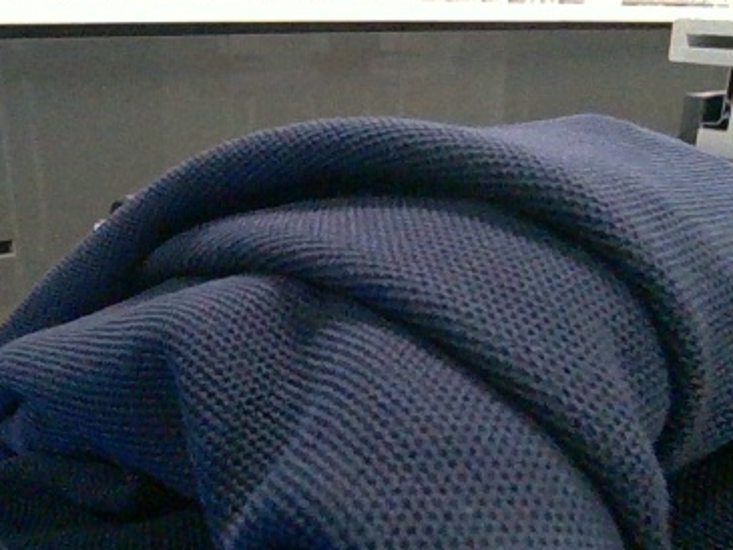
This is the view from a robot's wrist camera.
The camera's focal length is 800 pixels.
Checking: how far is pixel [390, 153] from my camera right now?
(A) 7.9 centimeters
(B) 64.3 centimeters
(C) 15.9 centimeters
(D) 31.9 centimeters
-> (A)
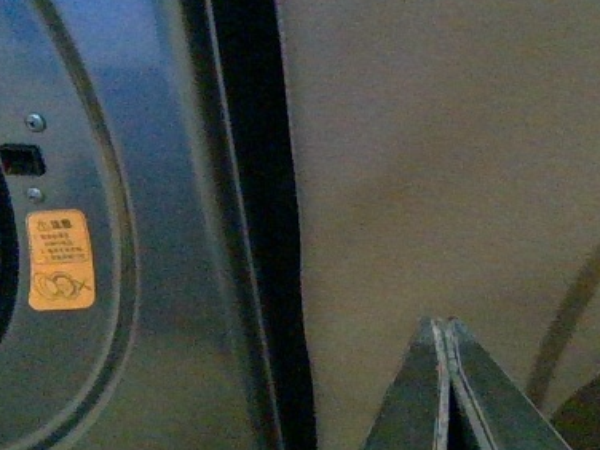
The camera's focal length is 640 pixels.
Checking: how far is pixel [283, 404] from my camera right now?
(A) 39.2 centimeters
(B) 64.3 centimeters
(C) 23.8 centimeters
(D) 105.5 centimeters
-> (A)
